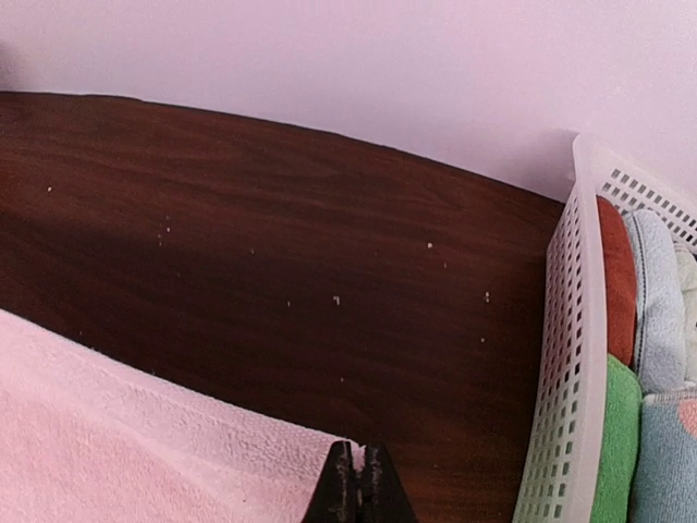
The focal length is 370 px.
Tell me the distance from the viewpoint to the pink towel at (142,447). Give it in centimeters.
about 14.5 centimeters
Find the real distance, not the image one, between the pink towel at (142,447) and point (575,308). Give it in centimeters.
about 24.5 centimeters
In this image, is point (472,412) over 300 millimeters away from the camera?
nope
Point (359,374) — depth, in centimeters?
about 22.2 centimeters
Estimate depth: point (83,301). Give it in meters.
about 0.212 meters
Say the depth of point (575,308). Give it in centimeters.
about 18.7 centimeters
